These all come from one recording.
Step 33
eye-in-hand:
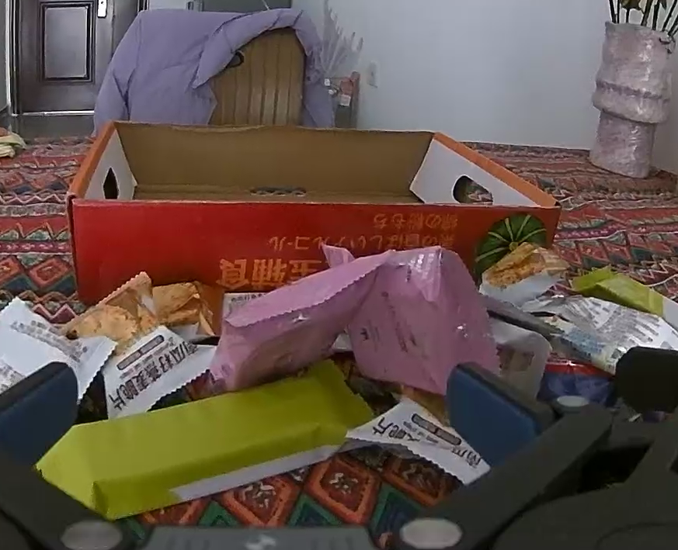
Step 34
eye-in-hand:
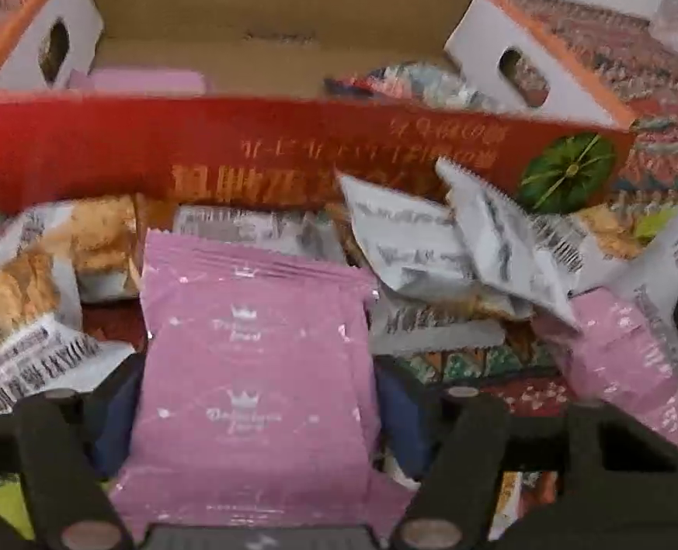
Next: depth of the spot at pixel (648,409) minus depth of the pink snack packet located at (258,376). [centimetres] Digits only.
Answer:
8.4
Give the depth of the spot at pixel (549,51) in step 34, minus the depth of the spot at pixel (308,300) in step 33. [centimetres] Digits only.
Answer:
12.9
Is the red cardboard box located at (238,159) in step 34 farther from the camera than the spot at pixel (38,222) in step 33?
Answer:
no
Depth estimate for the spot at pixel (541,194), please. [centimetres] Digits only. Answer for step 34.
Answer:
29.4
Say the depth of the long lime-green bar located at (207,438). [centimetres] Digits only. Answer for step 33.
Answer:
22.2
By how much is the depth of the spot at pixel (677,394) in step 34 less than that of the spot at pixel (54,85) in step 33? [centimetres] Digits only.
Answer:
393.5
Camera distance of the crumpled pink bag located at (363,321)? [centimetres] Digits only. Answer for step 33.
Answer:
26.1
